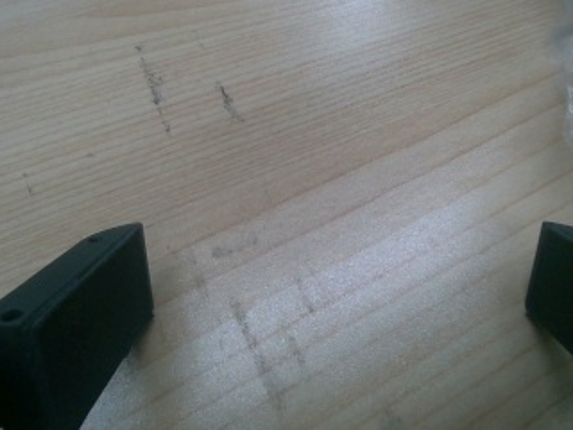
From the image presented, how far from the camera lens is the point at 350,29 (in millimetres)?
150

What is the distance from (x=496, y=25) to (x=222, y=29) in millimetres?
111

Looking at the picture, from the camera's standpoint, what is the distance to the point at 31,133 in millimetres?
130

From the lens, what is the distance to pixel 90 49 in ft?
0.470

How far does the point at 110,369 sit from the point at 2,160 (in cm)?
9.1

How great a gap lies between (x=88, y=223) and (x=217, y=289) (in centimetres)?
4.5

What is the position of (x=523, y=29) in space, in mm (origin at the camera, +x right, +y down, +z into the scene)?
(97, -76, 155)

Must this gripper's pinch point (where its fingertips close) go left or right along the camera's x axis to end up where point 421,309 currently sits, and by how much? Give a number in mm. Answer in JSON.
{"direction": "right", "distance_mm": 26}

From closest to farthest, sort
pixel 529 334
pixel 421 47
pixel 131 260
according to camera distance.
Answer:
pixel 131 260, pixel 529 334, pixel 421 47

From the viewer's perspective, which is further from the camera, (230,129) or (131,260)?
(230,129)

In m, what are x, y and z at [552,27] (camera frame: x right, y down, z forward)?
(0.109, -0.077, 0.156)

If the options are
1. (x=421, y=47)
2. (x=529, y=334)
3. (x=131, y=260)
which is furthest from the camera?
(x=421, y=47)

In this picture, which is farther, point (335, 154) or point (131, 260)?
point (335, 154)

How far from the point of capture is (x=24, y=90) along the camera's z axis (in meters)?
0.136

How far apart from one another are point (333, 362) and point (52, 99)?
0.126m

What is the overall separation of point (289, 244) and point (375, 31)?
3.72 inches

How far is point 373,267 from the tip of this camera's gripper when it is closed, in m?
0.015

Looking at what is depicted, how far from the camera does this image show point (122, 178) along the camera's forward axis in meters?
0.125

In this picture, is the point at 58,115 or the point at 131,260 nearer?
the point at 131,260

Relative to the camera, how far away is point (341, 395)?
100 mm

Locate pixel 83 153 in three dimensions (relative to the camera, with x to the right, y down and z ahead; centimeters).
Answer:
(-6.6, -2.0, 12.8)

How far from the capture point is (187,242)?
117 mm

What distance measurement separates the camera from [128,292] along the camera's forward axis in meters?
0.079

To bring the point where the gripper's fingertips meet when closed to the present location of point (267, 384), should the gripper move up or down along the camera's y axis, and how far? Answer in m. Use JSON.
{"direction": "down", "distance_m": 0.037}

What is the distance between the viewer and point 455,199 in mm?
123

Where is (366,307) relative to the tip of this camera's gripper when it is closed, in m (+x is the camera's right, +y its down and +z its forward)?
(0.010, 0.019, -0.004)

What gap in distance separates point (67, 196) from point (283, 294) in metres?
0.074
